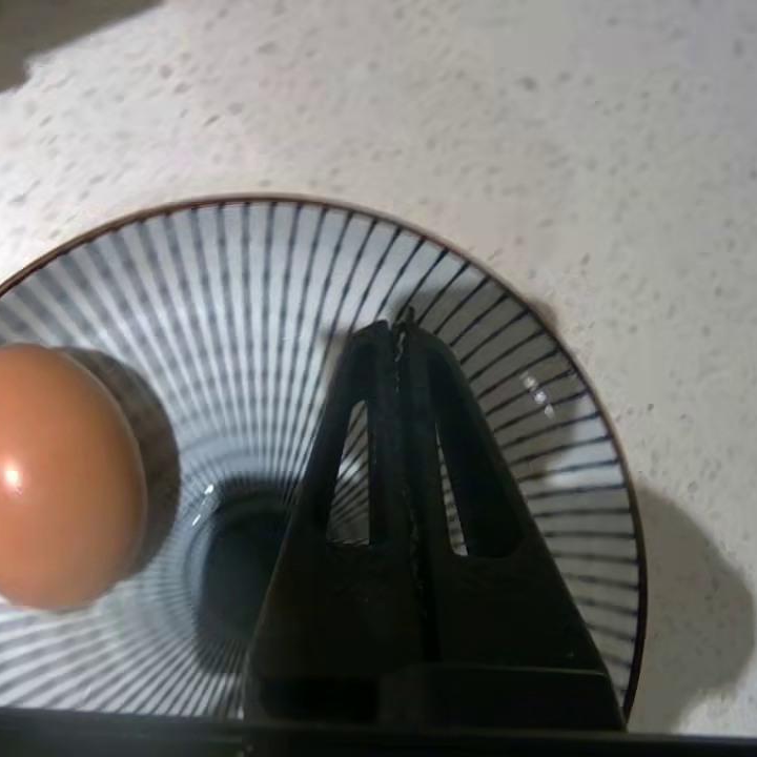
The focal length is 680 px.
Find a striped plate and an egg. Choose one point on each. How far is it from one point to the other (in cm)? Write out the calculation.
Striped plate: at (547, 347), depth ≈ 17.5 cm
Egg: at (38, 475), depth ≈ 13.4 cm
Offset across the image ≈ 11.7 cm
Depth offset = 17.5 − 13.4 = 4.1 cm
Distance = √(offset across the image² + depth offset²) = √(11.7² + 4.1²) = 12.4 cm
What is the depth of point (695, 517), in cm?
20.5
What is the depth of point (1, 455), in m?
0.13
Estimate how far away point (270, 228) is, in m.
0.17
